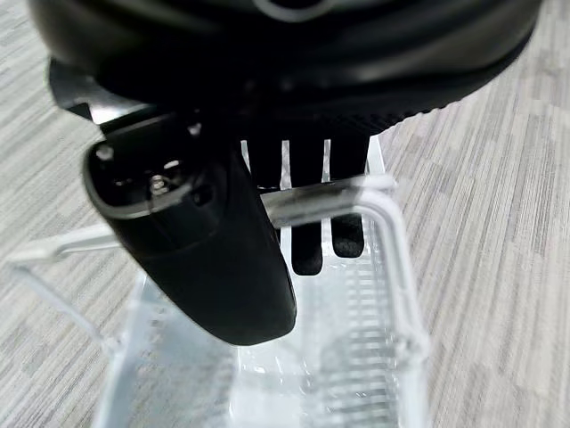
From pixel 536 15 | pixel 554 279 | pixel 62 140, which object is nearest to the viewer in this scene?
pixel 536 15

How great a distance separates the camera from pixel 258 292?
0.259 ft

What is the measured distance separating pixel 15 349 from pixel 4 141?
2.216ft

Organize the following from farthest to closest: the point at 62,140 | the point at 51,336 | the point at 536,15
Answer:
the point at 62,140
the point at 51,336
the point at 536,15

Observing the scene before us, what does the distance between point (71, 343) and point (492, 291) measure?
101.0 centimetres

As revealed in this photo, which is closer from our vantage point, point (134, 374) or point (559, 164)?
point (134, 374)

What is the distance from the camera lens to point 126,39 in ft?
0.141

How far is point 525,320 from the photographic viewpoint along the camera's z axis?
652 millimetres

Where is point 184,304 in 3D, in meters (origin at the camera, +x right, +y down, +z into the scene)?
(-0.027, 0.022, 0.071)

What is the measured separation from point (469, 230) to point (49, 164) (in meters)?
1.257

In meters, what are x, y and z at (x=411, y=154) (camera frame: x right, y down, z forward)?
(0.418, -0.222, 0.881)

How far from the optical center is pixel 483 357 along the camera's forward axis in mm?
610

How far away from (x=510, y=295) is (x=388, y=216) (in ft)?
2.609

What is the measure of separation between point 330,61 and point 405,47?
1.3 cm

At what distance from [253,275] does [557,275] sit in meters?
0.991

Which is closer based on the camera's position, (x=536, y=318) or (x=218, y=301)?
(x=218, y=301)

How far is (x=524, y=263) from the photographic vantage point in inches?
28.47

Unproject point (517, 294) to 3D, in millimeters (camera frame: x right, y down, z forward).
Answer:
(597, 185, 682)

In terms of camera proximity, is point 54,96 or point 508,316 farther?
point 508,316

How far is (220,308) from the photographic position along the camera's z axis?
7.7 centimetres

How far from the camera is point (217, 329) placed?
8.5cm

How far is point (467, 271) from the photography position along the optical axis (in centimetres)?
70.2

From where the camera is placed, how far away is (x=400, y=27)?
4.4 centimetres
